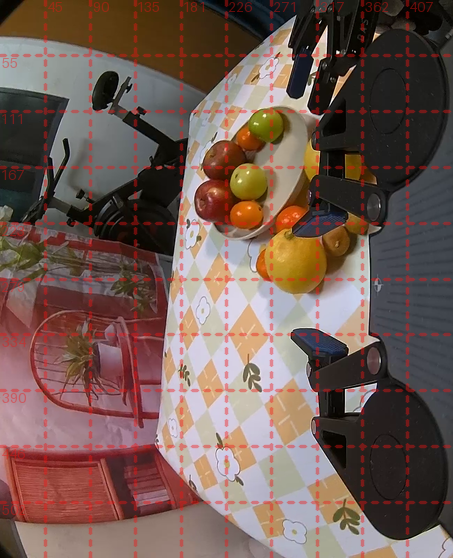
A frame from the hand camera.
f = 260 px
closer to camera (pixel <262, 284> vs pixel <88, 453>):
pixel <262, 284>
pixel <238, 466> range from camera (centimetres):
27
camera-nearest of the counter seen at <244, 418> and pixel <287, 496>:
pixel <287, 496>
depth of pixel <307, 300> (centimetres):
24
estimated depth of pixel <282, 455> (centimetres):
23
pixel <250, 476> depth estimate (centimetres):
25
